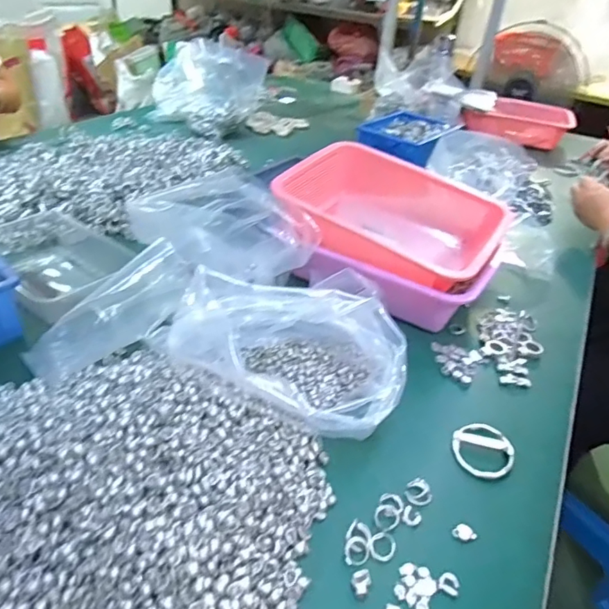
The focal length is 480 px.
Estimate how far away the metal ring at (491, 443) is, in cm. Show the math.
Edge pixels: (451, 451), (515, 451)
Physical size: about 6.5 cm
Size in pixels = 515 - 451 = 64 px
Distance from the camera = focal length * physical size / size in pixels = 480 * 6.5 / 64 = 48.8 cm
